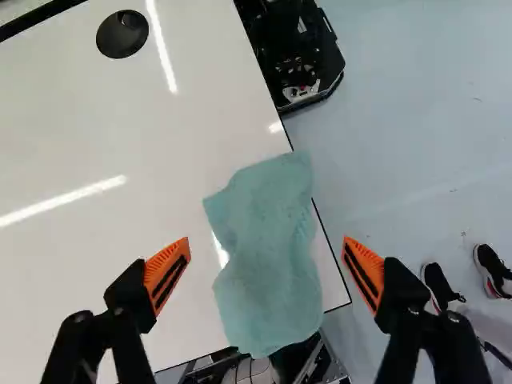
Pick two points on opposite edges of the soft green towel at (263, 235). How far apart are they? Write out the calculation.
True size ≈ 22.7 cm
Endpoints: (255, 165), (276, 350)
Apparent size = √((276 − 255)² + (350 − 165)²) = 186 px
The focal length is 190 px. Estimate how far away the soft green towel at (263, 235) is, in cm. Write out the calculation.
Distance = focal length × true size / apparent size = 190 × 22.7 / 186 = 23.2 cm
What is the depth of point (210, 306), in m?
0.258
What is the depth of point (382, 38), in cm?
110.9
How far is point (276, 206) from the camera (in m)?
0.225
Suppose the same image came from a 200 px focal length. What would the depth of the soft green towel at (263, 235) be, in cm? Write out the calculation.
Distance = focal length × true size / apparent size = 200 × 22.7 / 186 = 24.4 cm
